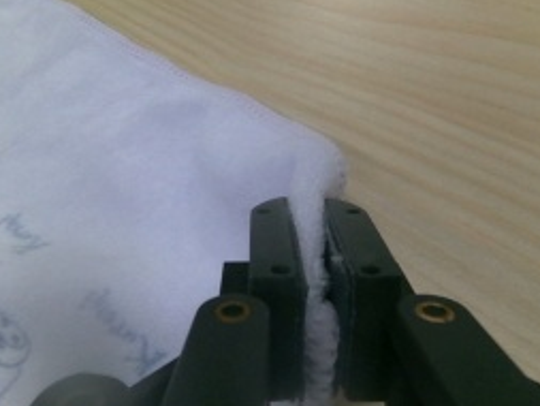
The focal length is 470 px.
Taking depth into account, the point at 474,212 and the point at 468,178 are 1 centimetre apart.
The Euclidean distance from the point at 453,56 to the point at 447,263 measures 8 centimetres.
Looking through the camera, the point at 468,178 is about 13 centimetres away.
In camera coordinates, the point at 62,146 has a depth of 17 centimetres.
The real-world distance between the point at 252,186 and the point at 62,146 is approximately 8 centimetres.
